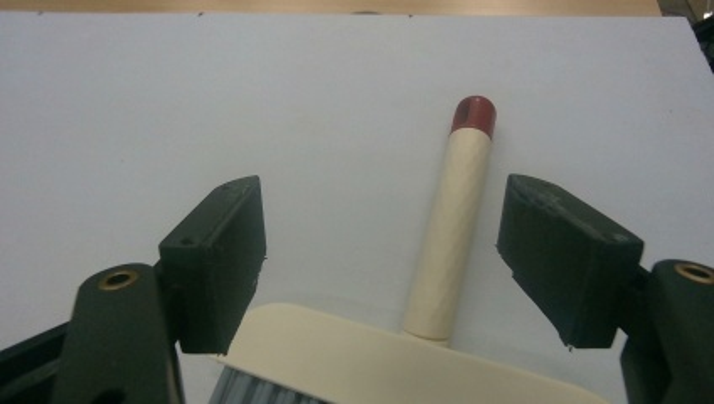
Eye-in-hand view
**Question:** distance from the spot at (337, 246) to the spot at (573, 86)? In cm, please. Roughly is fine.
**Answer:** Around 19 centimeters, point to point.

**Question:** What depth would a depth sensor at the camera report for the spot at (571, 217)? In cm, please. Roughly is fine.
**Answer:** Looks like 8 centimeters.

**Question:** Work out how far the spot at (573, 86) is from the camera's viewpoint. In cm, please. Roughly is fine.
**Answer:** Roughly 24 centimeters from the viewpoint.

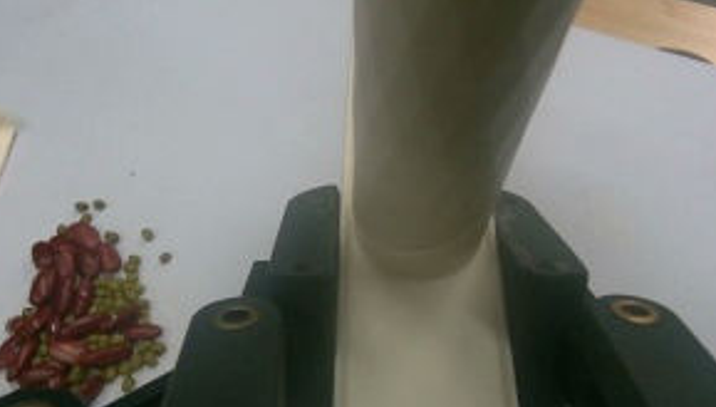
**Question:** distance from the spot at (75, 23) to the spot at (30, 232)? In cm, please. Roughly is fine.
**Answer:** Around 17 centimeters, point to point.

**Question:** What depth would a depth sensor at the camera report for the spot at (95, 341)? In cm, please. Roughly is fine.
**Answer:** Looks like 19 centimeters.

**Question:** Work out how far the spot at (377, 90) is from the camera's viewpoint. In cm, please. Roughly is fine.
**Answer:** Roughly 7 centimeters from the viewpoint.

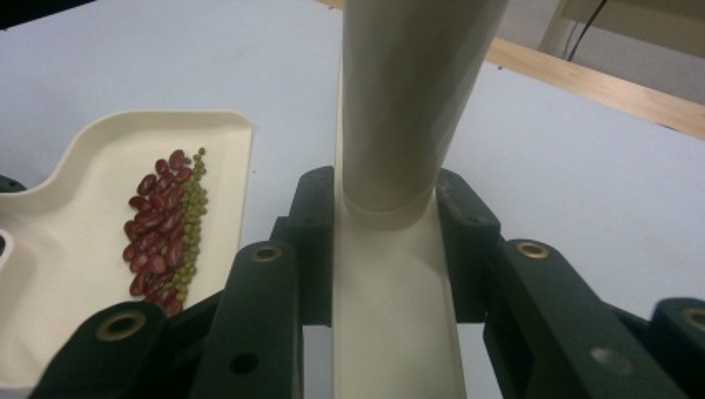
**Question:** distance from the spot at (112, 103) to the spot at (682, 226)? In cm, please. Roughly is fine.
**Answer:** Around 41 centimeters, point to point.

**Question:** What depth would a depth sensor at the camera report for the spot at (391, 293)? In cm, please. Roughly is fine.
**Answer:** Looks like 8 centimeters.

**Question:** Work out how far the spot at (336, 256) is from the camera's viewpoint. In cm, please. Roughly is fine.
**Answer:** Roughly 8 centimeters from the viewpoint.

